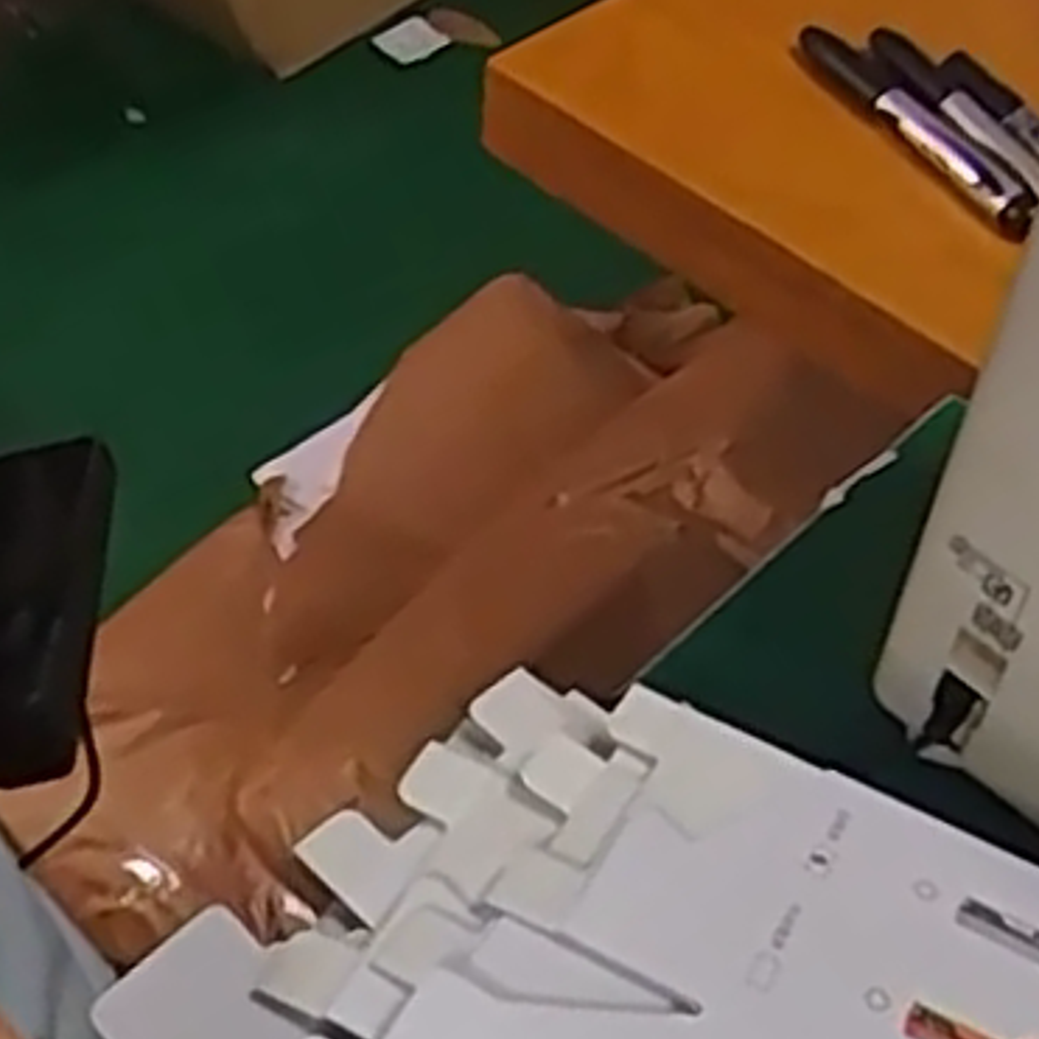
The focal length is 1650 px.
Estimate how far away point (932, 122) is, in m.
0.601
